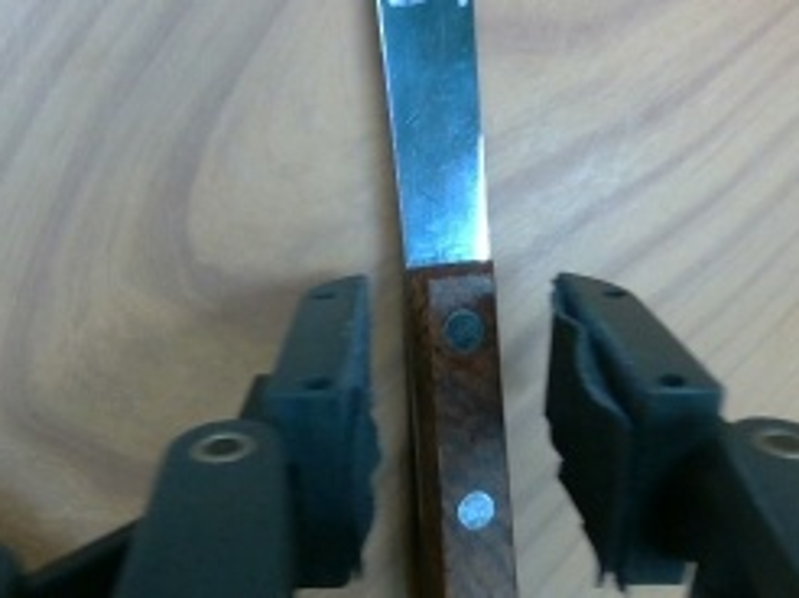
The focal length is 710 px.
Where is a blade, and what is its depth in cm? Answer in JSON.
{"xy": [423, 43], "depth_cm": 10.3}
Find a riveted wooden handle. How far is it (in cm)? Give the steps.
Pixel: (466, 573)
Endpoints: (419, 513), (507, 507)
Span in pixels = sqrt((507 - 419)^2 + (513 - 507)^2) = 88 px
True span ≈ 1.2 cm
Depth = focal length * true span / span in pixels = 710 * 1.2 / 88 = 9.7 cm
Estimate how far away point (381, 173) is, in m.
0.109
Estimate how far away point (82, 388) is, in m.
0.100
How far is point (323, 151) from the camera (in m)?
0.106
